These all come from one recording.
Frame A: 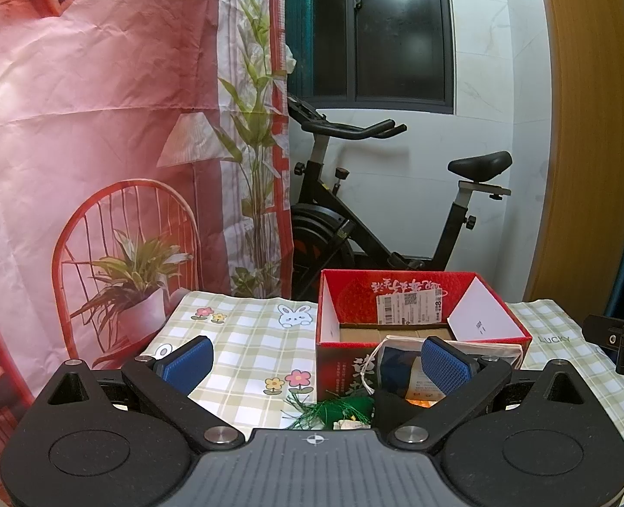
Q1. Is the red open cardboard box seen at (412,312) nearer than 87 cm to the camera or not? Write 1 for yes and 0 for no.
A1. 1

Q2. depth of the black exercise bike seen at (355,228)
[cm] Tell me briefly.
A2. Approximately 127.0 cm.

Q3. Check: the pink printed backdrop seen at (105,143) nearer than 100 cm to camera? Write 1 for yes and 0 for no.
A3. 1

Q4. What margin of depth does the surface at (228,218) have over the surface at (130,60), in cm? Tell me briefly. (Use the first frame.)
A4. Around 41.5 cm, I think.

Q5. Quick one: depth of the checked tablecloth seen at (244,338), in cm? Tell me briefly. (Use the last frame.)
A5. 59.3 cm, roughly.

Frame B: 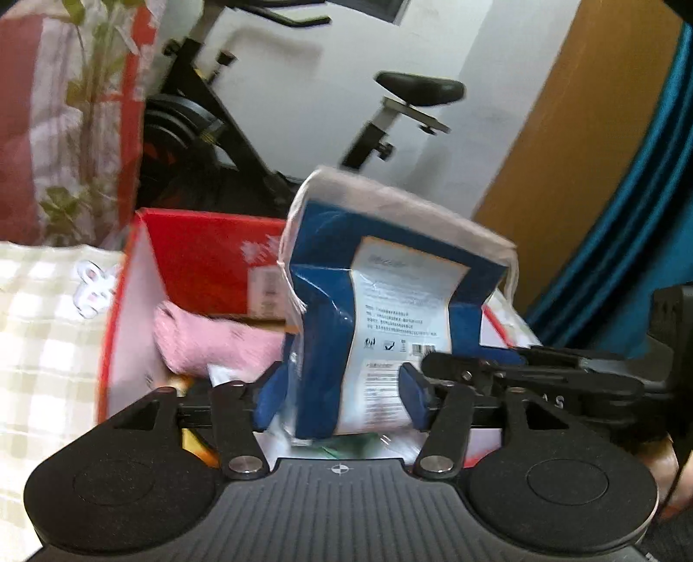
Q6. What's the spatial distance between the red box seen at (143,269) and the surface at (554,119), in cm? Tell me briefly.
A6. Roughly 71.2 cm in a straight line.

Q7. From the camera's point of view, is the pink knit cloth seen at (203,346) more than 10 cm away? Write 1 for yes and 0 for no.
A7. 1

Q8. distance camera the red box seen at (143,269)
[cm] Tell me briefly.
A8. 20.6 cm, roughly.

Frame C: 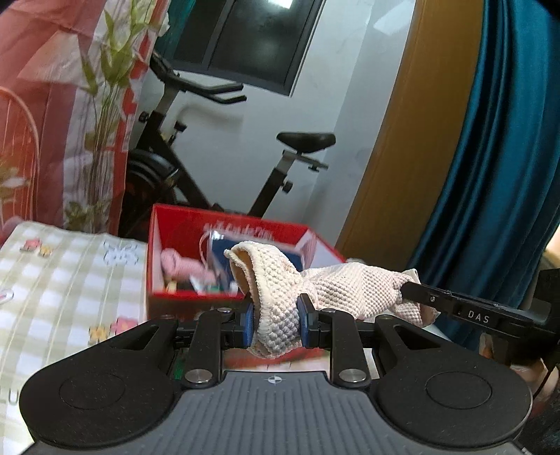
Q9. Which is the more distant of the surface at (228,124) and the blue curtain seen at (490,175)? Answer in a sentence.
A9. It would be the surface at (228,124).

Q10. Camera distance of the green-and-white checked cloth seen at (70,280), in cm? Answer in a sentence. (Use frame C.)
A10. The camera is 32.5 cm from the green-and-white checked cloth seen at (70,280).

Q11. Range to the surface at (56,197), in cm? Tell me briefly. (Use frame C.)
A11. 50.7 cm.

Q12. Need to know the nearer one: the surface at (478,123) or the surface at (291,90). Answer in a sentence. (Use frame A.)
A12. The surface at (478,123) is closer to the camera.

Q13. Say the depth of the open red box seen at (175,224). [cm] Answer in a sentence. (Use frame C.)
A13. The camera is 41.9 cm from the open red box seen at (175,224).

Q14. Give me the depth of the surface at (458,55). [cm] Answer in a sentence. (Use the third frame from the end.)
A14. The surface at (458,55) sits about 111.3 cm away.

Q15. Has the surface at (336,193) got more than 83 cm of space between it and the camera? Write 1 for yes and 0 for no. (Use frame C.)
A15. 1

